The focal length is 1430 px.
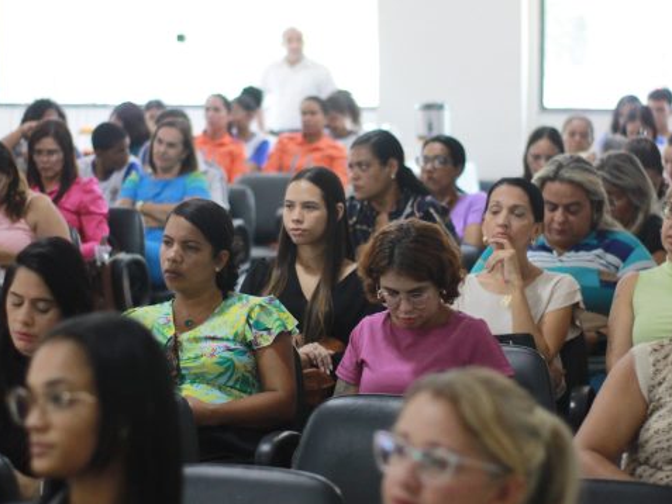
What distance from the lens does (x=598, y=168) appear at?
5.11m

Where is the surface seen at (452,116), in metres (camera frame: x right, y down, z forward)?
(0.92, -1.07, 11.20)

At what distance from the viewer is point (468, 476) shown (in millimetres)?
1628

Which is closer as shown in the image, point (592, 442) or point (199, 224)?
point (592, 442)

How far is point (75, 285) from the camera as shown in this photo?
2923 mm

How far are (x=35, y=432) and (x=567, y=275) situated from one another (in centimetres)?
263

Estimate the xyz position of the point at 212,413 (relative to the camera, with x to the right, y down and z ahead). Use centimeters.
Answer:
(-29, 37, 331)

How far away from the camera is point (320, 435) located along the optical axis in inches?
111

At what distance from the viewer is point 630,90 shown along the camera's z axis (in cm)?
1145

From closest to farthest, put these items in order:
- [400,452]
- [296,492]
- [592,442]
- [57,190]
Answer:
[400,452] → [296,492] → [592,442] → [57,190]

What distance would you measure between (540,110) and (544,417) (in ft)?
32.7

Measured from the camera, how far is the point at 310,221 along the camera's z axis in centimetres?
424

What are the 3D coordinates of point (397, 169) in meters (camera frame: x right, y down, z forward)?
(0.24, -0.31, 5.44)

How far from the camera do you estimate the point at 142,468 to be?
1720 mm

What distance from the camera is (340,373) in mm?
3542

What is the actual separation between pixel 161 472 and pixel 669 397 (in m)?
1.32

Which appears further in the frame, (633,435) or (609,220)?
(609,220)

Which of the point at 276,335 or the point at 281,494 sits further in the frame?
the point at 276,335

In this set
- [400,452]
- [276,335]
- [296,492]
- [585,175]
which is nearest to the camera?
[400,452]

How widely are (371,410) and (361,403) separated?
3cm

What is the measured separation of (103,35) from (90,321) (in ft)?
36.3

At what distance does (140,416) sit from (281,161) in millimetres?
7831

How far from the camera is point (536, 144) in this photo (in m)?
6.95
